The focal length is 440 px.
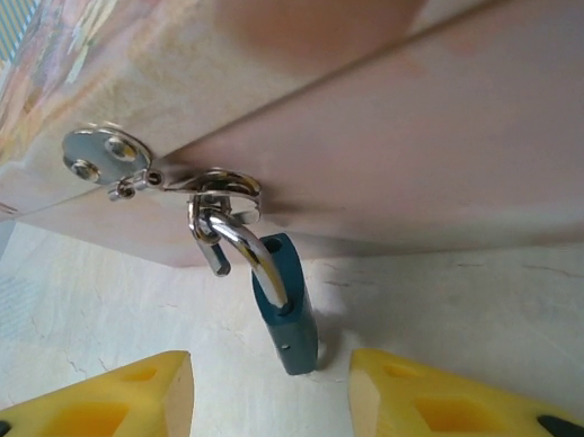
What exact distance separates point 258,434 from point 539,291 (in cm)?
8.7

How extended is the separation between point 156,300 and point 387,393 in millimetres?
152

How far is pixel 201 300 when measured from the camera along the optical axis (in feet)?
0.575

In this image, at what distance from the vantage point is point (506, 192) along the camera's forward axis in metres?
0.077

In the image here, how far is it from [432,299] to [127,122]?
7.8 centimetres

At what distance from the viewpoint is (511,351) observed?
0.299 ft

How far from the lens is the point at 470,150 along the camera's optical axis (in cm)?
6.7

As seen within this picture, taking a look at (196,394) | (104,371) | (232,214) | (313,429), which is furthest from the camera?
(104,371)

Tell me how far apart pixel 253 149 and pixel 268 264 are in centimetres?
2.5

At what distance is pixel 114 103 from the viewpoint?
68mm

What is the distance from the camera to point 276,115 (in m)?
0.065

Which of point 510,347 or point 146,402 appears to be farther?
point 510,347

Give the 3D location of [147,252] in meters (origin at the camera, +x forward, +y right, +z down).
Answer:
(0.171, -0.057, 0.014)

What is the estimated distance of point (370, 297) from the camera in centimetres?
11.9

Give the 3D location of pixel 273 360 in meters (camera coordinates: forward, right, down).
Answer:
(0.137, -0.006, 0.044)

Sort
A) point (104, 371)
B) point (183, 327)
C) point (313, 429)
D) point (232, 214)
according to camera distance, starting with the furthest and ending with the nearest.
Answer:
point (104, 371)
point (183, 327)
point (313, 429)
point (232, 214)

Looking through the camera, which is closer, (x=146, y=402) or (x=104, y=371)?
(x=146, y=402)

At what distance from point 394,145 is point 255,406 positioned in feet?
0.326

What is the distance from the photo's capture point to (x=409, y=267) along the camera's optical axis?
0.374 feet

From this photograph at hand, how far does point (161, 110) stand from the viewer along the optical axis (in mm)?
68

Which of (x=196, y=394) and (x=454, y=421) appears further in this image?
(x=196, y=394)

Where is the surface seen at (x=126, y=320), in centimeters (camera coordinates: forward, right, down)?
(21.7, -8.2, 5.1)

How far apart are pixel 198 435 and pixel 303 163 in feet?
0.377
